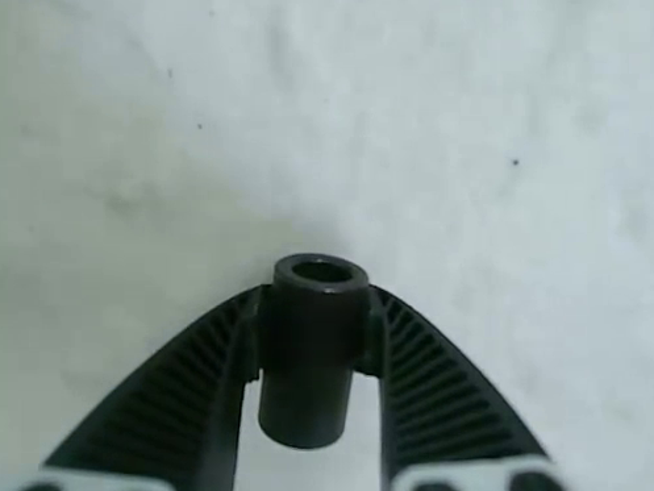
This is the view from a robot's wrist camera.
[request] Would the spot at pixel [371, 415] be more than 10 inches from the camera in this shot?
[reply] nope
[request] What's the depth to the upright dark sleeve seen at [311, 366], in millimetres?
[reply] 115 millimetres
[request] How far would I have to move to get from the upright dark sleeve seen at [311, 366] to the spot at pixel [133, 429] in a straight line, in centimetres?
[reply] 3.7 centimetres
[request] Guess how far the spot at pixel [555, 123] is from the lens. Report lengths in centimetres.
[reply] 12.2 centimetres
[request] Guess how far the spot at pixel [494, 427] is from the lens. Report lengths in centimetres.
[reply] 8.8 centimetres
